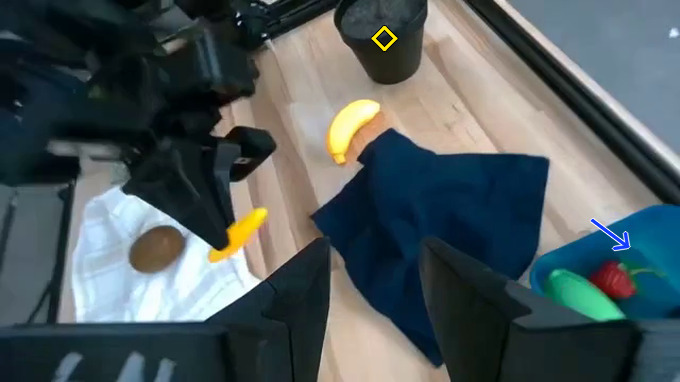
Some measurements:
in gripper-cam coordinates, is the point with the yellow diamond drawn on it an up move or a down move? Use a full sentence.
To face the point with the yellow diamond drawn on it head-on, the arm should shift in its camera frame up.
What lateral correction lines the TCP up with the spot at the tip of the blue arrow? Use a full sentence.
Compared with the fingertips, the spot at the tip of the blue arrow sits off to the side by 25.0 cm right.
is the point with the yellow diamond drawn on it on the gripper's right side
Yep.
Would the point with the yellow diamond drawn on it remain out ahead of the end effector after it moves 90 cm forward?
Nope.
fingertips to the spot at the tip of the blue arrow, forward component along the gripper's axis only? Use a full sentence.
The fingertips would come level with the spot at the tip of the blue arrow after a forward move of 18.4 cm.
